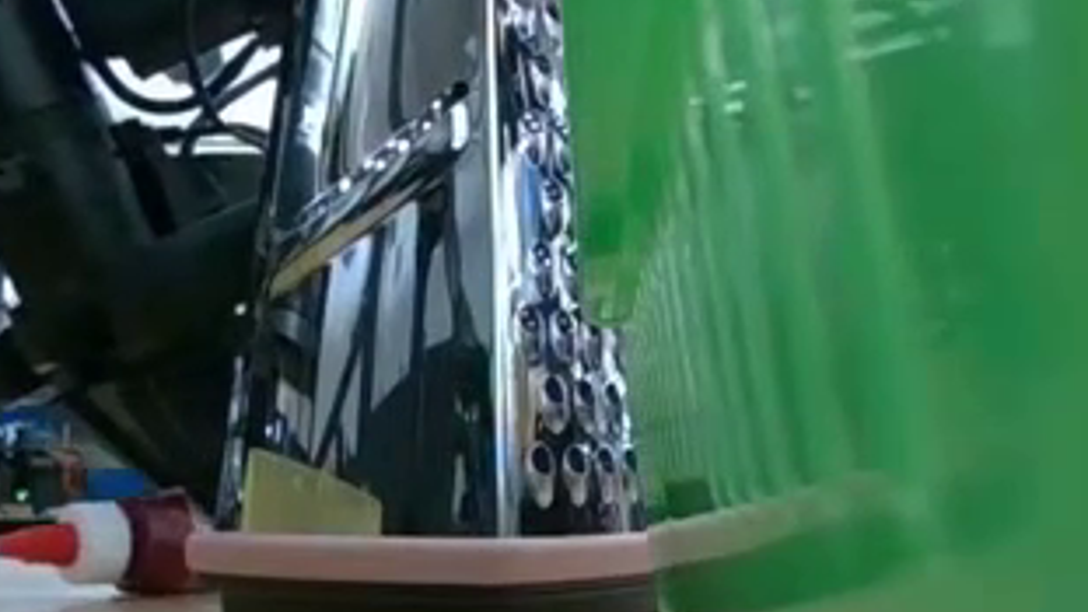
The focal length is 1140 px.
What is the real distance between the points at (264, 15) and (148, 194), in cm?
7.3
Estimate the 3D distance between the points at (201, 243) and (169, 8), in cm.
9.4
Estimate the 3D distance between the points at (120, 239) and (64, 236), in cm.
1.7
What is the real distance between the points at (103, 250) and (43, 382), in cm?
11.8
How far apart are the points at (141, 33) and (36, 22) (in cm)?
3.4
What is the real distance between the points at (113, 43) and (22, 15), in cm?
2.9
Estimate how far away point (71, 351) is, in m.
0.41
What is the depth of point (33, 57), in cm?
36.8
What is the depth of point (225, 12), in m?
0.38
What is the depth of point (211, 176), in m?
0.41
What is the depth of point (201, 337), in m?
0.38
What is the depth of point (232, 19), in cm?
38.3
